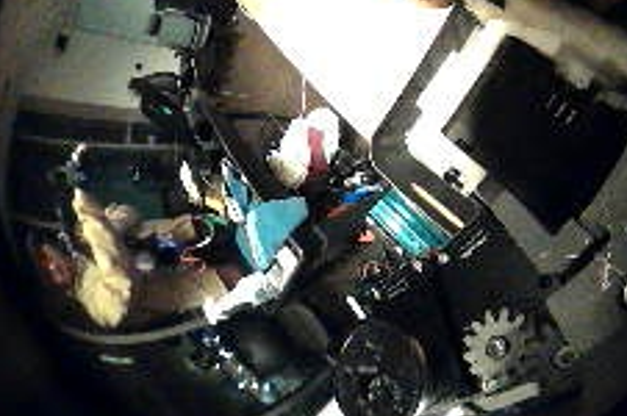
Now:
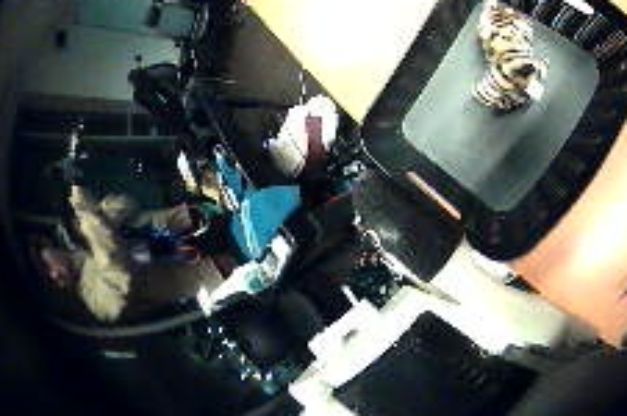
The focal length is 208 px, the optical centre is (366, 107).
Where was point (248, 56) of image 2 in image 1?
[248, 68]
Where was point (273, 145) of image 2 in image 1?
[275, 157]
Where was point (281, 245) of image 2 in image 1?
[287, 256]
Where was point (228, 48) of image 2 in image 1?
[229, 59]
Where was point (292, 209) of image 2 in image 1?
[299, 221]
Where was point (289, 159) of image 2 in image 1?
[291, 171]
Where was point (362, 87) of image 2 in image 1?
[366, 103]
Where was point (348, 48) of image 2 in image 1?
[352, 65]
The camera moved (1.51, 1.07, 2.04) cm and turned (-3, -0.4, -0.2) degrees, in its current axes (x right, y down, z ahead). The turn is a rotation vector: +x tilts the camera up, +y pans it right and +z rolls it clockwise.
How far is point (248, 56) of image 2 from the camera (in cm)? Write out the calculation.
Same point in image 1: (248, 68)
Lens distortion: too large to triangulate
Depth ≈ 250.9 cm
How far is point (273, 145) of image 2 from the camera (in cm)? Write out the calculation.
Same point in image 1: (275, 157)
Lens distortion: small
Corrected for the turn = (275, 157) rotated by (3, 0.4, 0.2) degrees = (278, 145)
Disparity in x = 278 − 273 = 5 px, too small to triangulate
Depth ≈ 127.4 cm
